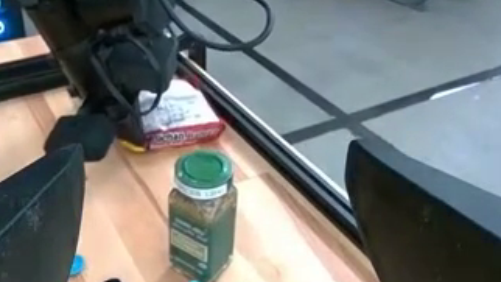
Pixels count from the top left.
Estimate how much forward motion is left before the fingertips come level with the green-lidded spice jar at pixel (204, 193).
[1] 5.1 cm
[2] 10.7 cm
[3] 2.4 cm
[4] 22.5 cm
4

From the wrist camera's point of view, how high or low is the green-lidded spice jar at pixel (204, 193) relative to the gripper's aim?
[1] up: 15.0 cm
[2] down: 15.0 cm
2

